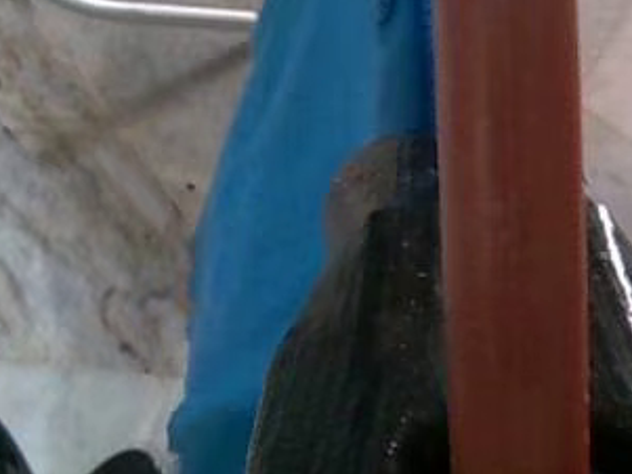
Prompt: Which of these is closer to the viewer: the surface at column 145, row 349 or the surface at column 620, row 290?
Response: The surface at column 620, row 290

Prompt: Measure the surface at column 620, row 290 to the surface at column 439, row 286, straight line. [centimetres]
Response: ~1.5 centimeters

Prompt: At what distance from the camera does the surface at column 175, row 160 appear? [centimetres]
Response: ~94.0 centimeters

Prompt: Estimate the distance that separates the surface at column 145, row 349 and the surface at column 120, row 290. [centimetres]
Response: ~6.9 centimeters

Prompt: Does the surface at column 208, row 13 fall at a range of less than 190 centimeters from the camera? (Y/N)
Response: Y

